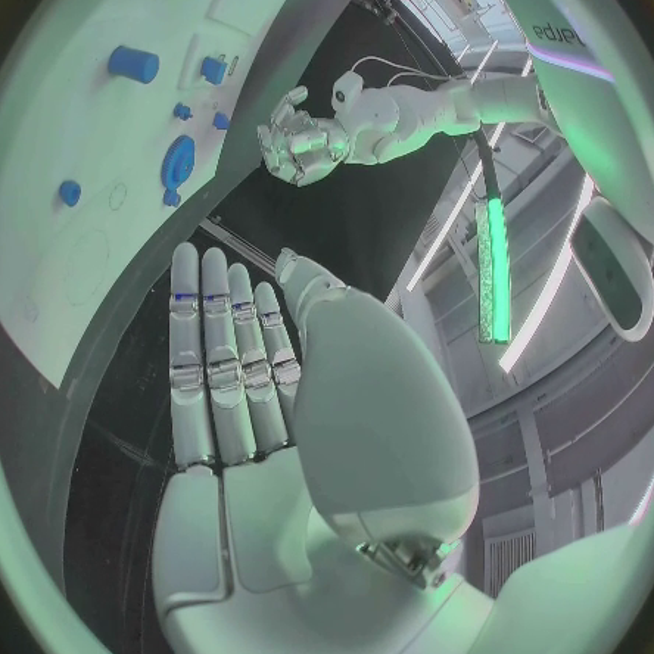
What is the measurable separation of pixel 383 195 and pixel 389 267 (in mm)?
468

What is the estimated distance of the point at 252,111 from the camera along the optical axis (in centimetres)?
32.4

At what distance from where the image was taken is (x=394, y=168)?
108.5 centimetres

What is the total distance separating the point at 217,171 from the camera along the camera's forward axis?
0.346 metres

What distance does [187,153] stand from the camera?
179 millimetres

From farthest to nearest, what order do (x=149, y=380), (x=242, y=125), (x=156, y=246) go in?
(x=149, y=380) > (x=242, y=125) > (x=156, y=246)

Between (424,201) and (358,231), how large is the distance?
1.759 ft

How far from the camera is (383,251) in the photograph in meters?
1.411

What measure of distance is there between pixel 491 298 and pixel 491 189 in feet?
0.862

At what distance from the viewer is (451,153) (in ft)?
3.415

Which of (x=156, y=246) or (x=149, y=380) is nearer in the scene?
(x=156, y=246)

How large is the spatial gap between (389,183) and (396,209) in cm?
16.7

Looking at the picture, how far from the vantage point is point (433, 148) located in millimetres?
1014

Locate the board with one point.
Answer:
(68, 267)

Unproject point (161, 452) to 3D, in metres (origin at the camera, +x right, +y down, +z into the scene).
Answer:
(-0.623, 0.382, 0.534)

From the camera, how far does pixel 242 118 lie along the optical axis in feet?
0.993

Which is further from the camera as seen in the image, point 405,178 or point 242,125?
point 405,178

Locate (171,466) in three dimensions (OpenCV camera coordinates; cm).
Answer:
(-58.4, 42.2, 54.0)
